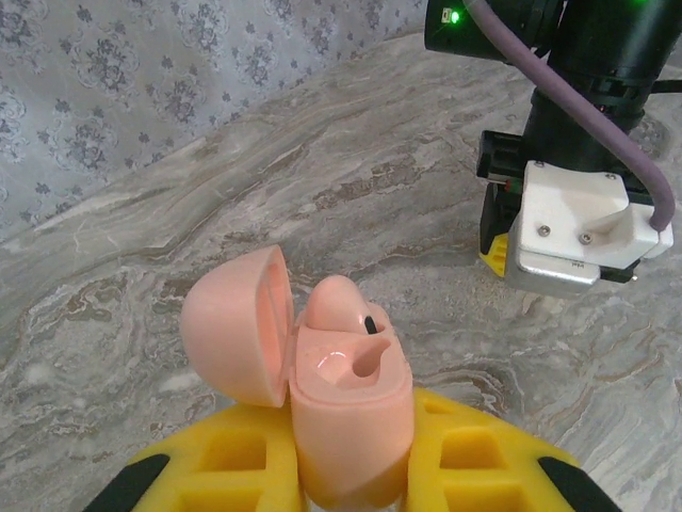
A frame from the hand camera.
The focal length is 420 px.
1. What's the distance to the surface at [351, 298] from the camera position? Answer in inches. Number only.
3.4
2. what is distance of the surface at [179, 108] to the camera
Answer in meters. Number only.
0.490
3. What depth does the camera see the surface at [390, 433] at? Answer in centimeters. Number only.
6.1
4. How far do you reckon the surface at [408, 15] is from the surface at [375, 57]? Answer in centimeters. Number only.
16.3
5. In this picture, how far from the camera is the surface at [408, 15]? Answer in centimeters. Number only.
70.9
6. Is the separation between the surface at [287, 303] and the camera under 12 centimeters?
yes
